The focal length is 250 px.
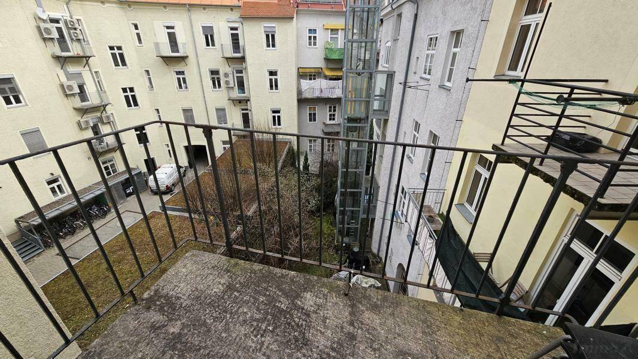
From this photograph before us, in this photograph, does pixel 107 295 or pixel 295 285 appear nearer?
pixel 295 285

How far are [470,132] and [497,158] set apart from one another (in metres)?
3.77

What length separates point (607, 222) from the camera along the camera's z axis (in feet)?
7.64

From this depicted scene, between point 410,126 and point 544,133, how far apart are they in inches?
190

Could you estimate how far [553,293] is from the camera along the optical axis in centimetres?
300

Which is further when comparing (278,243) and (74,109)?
(74,109)

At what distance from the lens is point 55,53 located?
11445 millimetres

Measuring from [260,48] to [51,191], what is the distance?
40.9ft

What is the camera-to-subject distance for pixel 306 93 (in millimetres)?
16281

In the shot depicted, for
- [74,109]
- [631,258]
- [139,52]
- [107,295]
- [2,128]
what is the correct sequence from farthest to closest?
1. [139,52]
2. [74,109]
3. [2,128]
4. [107,295]
5. [631,258]

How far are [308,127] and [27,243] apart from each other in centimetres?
1506

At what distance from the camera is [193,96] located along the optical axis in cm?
1620

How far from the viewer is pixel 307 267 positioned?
923cm

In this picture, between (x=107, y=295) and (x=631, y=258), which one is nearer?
(x=631, y=258)

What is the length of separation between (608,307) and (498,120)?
3.19 meters

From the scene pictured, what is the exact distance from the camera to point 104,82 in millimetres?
14070

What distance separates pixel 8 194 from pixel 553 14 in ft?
55.0

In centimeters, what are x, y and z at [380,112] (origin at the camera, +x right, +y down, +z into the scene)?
(246, -268, 1000)

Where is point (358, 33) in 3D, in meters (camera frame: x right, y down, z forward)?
(1.41, -5.18, 8.94)

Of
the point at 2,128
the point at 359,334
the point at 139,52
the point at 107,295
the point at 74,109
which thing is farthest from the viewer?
the point at 139,52

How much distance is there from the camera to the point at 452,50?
5535 millimetres

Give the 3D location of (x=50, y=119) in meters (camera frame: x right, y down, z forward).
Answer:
(-12.20, -2.71, 11.44)

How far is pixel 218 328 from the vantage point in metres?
1.50
